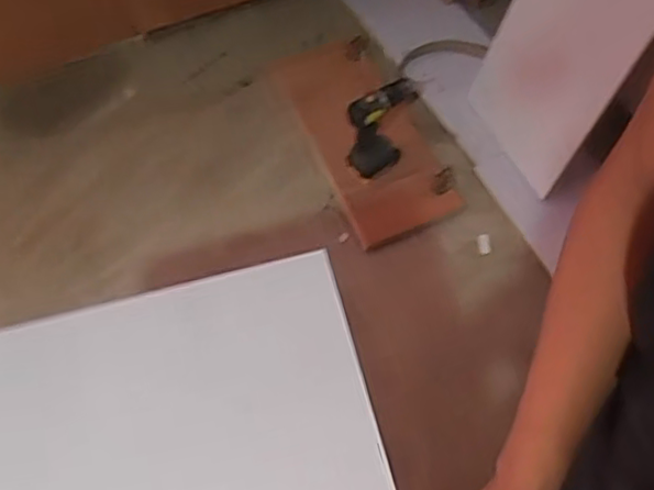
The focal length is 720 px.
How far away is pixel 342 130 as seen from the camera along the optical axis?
1745mm

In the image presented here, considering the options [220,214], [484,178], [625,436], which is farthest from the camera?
[220,214]

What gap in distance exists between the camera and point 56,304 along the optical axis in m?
1.688

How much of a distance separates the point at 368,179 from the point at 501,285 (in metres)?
0.400

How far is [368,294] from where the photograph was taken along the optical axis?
1.518 m

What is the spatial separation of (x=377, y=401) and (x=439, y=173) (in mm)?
559

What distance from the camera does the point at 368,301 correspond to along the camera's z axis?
150.4cm

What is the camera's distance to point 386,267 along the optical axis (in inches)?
61.18

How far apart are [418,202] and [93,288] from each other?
77.0cm

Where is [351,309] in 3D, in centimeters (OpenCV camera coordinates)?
(5.2, 13.3, 150.5)

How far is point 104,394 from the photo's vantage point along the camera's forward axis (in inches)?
29.33

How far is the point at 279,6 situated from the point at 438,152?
28.18 inches

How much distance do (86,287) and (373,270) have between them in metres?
0.666

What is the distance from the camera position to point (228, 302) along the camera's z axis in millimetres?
749

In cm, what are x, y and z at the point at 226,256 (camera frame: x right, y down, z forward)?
(-20.4, 2.3, 151.5)

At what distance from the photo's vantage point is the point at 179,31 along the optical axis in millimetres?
1927

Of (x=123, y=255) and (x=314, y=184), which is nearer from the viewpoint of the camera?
(x=123, y=255)

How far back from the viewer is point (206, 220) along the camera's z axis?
6.093 feet

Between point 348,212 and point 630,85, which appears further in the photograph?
point 348,212

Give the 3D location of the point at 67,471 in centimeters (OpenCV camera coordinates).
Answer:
(-25.2, 22.1, 74.2)

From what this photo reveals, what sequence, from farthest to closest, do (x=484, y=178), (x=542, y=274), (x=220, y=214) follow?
1. (x=220, y=214)
2. (x=484, y=178)
3. (x=542, y=274)

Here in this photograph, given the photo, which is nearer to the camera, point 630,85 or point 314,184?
point 630,85

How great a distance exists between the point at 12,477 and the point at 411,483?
825 millimetres
